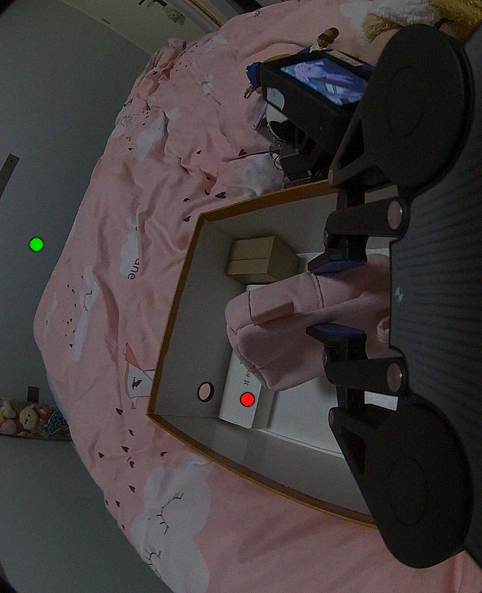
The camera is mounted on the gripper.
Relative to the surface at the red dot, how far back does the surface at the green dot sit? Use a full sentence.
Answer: The camera's distance to the surface at the green dot is greater than its distance to the surface at the red dot by 106.2cm.
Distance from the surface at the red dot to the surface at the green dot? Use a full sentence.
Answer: Taking depth into account, the surface at the green dot and the surface at the red dot are 175.6cm apart.
